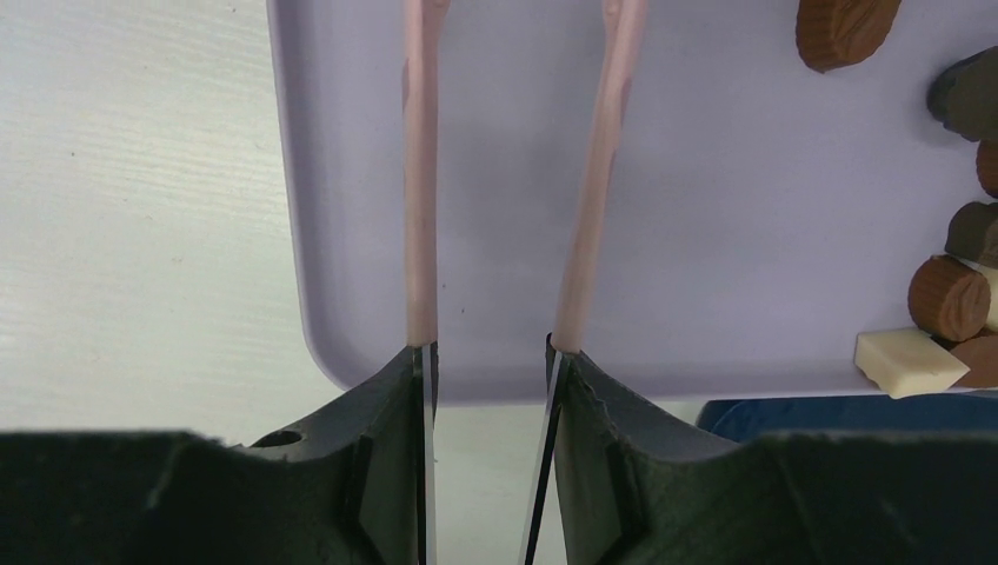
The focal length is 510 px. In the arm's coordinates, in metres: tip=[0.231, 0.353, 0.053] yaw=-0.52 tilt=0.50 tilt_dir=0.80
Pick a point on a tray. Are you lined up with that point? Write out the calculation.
Tray: at (794, 181)
Spot straight below the gripper: (476, 286)
Gap right in the image: about 0.116 m
Gap up in the image: about 0.035 m
Image right, in the arm's axes = (cos(yaw), sin(yaw)) = (cos(-0.52), sin(-0.52)) = (0.868, -0.497)
Image up, in the arm's axes = (-sin(yaw), cos(yaw)) = (0.497, 0.868)
Move = gap right * image right + gap up * image up = 0.116 * (0.868, -0.497) + 0.035 * (0.497, 0.868) = (0.118, -0.027) m
Goal = tip + move = (0.231, 0.353) + (0.118, -0.027) = (0.349, 0.326) m
Distance to move = sqrt(0.118^2 + (-0.027)^2) = 0.121 m
Lined up (within 0.02 m)? 0.121 >= 0.02, so no
